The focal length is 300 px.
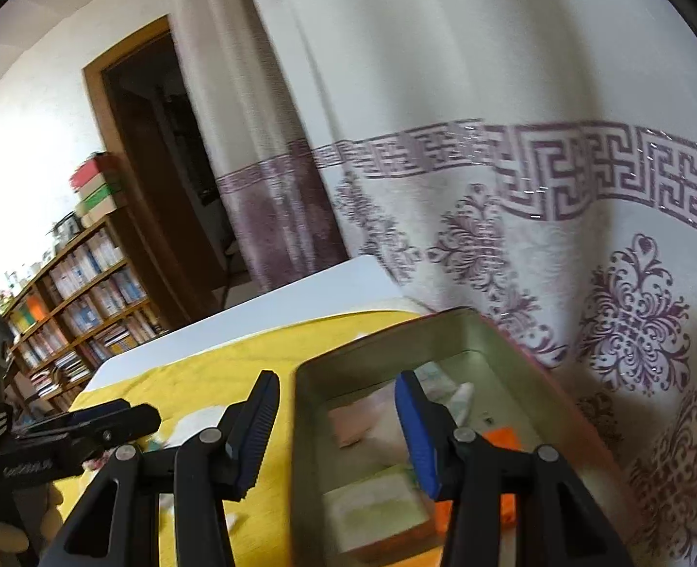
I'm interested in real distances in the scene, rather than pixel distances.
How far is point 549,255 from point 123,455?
199 millimetres

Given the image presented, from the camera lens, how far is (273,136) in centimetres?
60.2

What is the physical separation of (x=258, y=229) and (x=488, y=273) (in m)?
0.566

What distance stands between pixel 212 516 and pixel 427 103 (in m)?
0.327

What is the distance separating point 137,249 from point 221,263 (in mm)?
1500

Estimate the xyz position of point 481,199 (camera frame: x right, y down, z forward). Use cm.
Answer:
(14.1, -9.0, 28.5)

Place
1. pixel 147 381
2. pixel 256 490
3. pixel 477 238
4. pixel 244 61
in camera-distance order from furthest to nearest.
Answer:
pixel 244 61
pixel 147 381
pixel 477 238
pixel 256 490

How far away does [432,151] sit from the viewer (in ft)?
0.910

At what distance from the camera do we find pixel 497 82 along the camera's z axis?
4.19 inches

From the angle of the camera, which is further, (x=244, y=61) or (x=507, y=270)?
(x=244, y=61)

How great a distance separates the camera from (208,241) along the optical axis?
266.1 cm

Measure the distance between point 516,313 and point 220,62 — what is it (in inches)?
30.27

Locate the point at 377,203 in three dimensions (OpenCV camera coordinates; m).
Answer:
(0.037, -0.100, 0.364)

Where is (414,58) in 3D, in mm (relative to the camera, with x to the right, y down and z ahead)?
(67, -221, 225)

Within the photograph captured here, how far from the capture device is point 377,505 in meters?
0.134

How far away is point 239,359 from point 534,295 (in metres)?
0.384

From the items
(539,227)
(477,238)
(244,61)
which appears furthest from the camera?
(244,61)

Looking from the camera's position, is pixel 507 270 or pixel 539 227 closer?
pixel 539 227

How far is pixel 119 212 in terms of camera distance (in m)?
1.215

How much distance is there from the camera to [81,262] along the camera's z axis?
1185 millimetres

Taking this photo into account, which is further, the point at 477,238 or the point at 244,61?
the point at 244,61

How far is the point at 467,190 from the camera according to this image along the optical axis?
11.40 inches

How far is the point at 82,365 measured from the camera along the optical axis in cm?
132.8
